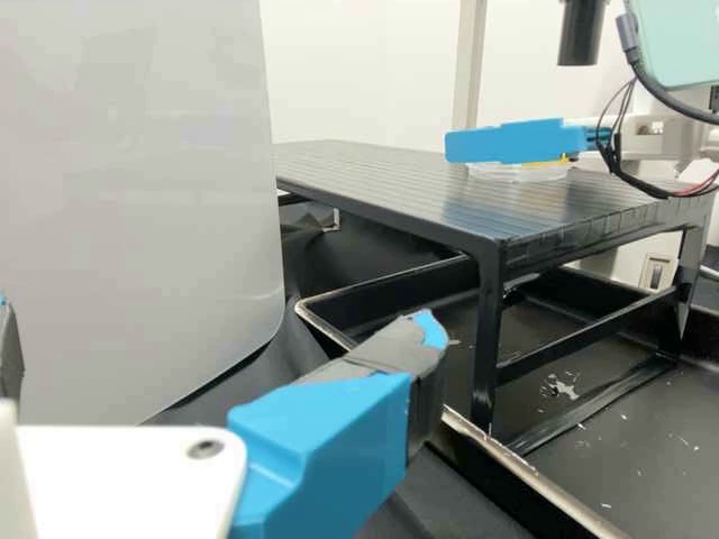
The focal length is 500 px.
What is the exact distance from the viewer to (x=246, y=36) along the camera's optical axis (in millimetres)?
361

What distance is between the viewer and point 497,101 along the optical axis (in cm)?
96.0

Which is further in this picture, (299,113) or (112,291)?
(299,113)

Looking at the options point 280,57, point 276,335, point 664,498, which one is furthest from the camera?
point 280,57

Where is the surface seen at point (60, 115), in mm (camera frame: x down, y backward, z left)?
(-83, -271, 157)

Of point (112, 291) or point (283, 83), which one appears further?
point (283, 83)

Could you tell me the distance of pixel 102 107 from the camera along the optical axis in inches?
11.34

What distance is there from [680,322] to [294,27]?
0.857 m

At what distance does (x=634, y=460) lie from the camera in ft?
1.049

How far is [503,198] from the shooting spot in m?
0.354

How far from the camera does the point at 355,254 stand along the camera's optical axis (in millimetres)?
688

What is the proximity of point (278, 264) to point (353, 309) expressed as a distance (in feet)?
0.281

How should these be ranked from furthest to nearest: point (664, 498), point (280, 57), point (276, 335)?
point (280, 57) → point (276, 335) → point (664, 498)

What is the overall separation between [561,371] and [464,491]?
16.7 cm

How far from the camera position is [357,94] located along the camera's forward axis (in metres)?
1.082

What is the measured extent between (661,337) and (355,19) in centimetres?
86.0

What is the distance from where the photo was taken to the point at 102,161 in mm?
294

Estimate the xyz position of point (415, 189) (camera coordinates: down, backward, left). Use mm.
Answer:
(-64, -389, -45)

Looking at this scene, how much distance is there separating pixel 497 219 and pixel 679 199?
14.7 centimetres

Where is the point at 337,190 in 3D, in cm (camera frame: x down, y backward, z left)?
(-6.3, -39.1, 1.5)

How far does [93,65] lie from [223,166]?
0.104 meters

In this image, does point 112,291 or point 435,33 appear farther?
point 435,33

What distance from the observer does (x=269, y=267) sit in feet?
1.392
